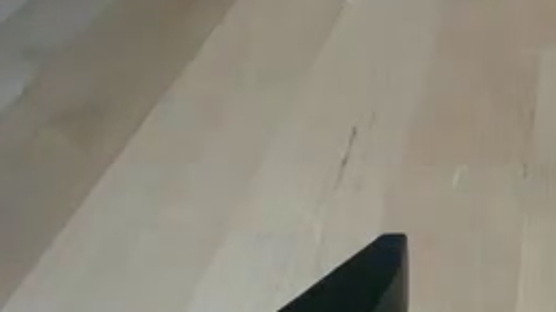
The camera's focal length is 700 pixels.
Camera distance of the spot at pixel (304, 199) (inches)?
Somewhere near 9.5 in.
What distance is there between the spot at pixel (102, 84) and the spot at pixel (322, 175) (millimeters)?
About 99 mm.
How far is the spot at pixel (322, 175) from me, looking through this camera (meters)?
The depth is 0.250 m.
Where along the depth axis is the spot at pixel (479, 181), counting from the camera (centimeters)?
The spot at pixel (479, 181) sits about 24.3 cm away.
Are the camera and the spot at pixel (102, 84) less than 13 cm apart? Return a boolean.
False
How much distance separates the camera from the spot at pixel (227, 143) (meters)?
Maybe 0.264 m.
